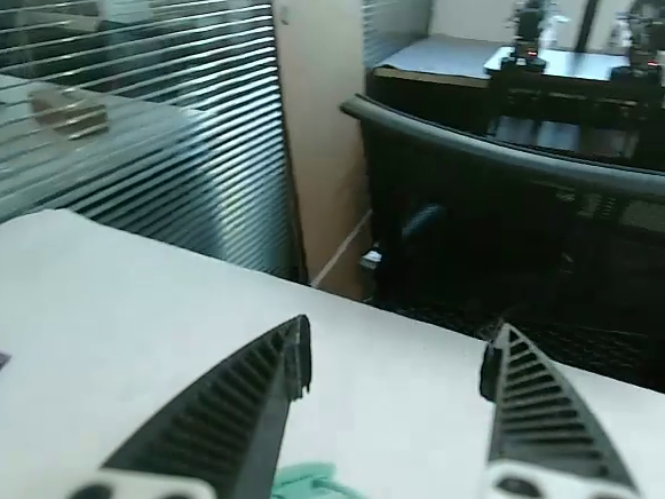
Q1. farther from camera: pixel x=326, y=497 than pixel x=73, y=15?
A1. No.

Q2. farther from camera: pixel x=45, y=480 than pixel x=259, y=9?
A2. No.

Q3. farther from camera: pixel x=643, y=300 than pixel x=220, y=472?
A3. Yes.

